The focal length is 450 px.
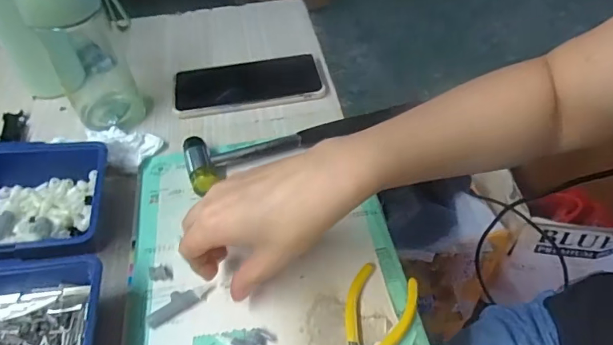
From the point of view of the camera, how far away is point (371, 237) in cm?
36.5

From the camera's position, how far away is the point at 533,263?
765mm

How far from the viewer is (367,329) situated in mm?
318

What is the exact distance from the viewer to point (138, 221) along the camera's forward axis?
390 millimetres

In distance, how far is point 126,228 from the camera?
0.386 m

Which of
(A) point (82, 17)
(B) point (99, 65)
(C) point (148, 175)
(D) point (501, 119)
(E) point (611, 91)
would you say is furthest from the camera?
(B) point (99, 65)

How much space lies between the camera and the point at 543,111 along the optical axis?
30.3 centimetres

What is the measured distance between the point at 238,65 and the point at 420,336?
0.356 metres

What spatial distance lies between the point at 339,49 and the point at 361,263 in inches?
58.46

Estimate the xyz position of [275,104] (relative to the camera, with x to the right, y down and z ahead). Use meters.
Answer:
(-0.033, -0.073, 0.483)

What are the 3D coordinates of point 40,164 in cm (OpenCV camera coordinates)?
(-23.4, -0.7, 39.5)

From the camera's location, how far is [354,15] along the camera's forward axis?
1.843 metres

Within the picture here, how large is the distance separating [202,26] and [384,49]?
1329mm

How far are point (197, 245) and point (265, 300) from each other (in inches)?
3.13

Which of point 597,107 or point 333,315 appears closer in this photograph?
point 597,107

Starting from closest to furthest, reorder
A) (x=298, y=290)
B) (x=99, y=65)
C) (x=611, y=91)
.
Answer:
1. (x=611, y=91)
2. (x=298, y=290)
3. (x=99, y=65)

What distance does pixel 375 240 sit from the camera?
1.193 feet

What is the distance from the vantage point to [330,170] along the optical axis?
0.273m

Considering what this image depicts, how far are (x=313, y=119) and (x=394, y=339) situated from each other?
0.240m

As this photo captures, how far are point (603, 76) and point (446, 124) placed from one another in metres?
0.095

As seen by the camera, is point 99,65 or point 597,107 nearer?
point 597,107

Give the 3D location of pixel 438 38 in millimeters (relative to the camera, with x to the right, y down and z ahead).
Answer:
(532, -539, 1811)

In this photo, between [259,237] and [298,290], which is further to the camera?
[298,290]
